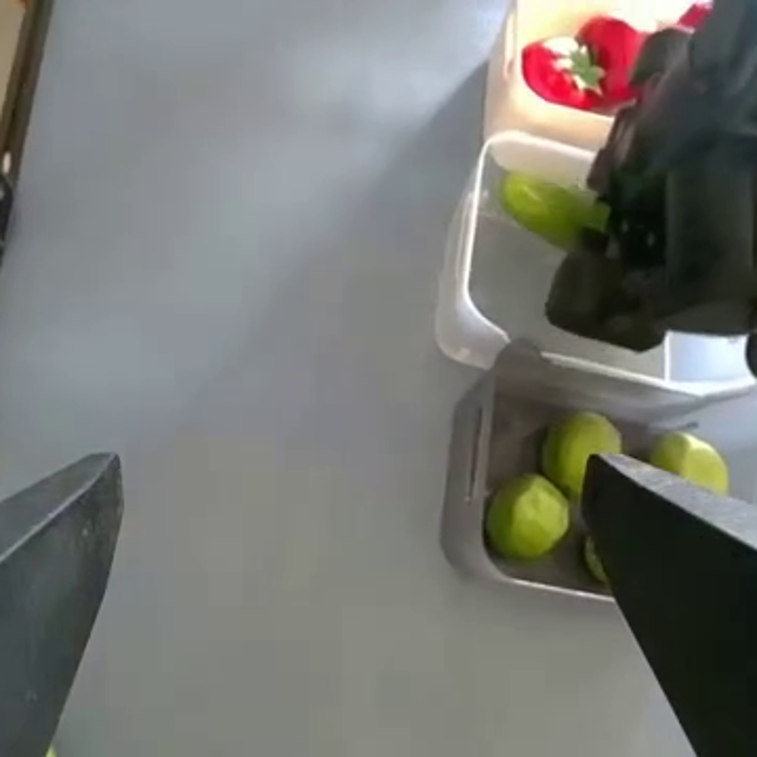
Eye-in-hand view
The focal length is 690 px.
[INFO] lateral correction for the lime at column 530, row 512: right
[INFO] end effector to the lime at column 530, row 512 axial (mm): 260
